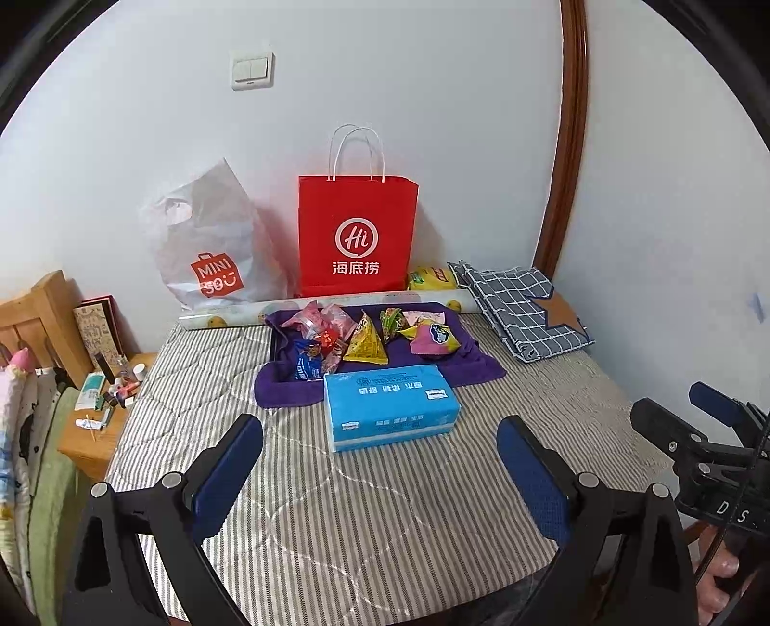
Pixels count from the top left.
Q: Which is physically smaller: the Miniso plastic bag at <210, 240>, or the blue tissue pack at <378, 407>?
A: The blue tissue pack
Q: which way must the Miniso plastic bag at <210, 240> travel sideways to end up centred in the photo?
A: Right
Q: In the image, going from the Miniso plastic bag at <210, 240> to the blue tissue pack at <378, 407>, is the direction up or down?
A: Down
